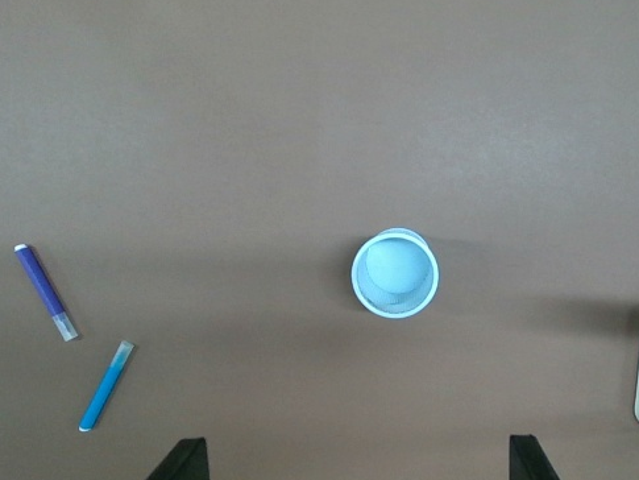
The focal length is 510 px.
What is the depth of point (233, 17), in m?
0.590
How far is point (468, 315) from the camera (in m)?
0.625
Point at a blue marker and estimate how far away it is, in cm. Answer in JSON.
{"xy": [107, 385], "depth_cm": 64.2}
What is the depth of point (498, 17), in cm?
57.9
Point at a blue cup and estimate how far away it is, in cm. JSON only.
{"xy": [359, 273], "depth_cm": 55.9}
